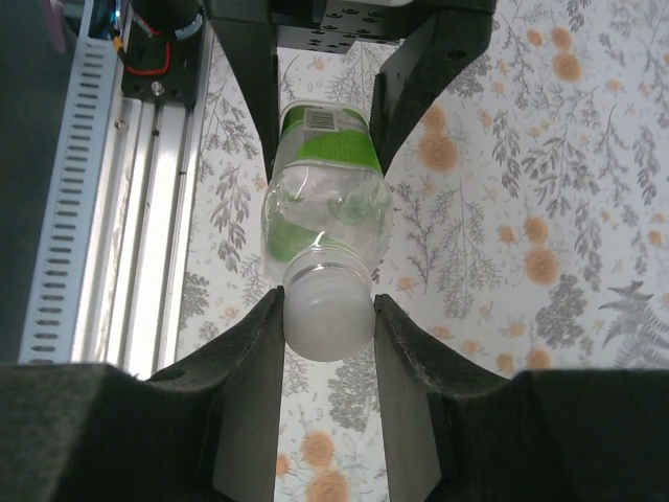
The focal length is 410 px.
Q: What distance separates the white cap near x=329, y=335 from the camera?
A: 13.8 centimetres
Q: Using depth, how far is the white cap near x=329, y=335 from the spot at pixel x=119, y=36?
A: 43.4 centimetres
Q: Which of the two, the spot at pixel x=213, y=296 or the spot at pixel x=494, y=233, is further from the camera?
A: the spot at pixel x=494, y=233
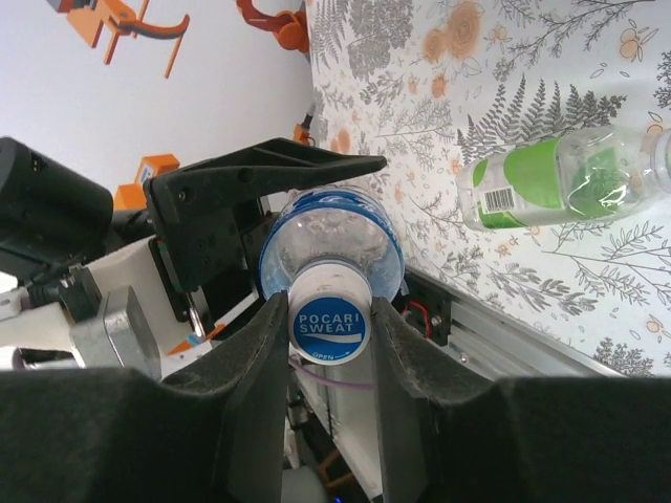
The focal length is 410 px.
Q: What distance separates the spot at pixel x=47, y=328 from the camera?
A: 16.0 centimetres
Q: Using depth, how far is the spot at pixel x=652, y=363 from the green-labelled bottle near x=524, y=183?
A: 14.9 centimetres
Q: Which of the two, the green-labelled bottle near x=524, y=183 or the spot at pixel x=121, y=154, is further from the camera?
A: the spot at pixel x=121, y=154
